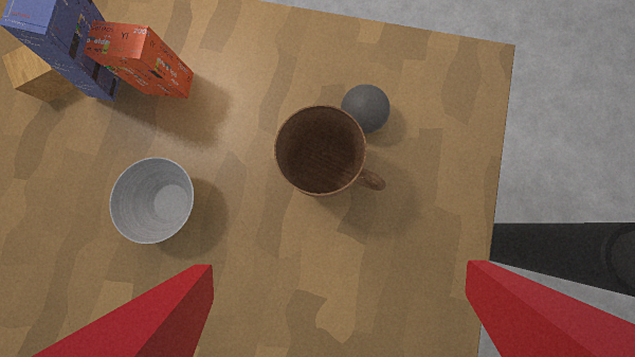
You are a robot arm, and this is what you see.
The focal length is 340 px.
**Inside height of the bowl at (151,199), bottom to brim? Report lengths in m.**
0.051 m

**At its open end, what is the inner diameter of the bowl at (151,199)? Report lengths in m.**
0.104 m

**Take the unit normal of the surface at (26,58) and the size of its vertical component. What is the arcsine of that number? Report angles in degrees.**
90°

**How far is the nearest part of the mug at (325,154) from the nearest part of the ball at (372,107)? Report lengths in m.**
0.013 m

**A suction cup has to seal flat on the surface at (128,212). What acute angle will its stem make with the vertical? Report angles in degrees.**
61°

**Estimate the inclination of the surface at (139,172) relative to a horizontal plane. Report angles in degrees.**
64°

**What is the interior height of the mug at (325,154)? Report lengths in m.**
0.113 m

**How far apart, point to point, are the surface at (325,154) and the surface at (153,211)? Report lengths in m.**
0.250 m

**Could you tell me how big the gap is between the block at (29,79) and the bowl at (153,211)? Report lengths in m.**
0.186 m

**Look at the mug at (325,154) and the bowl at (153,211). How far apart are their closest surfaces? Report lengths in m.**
0.118 m

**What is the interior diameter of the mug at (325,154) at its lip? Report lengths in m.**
0.096 m

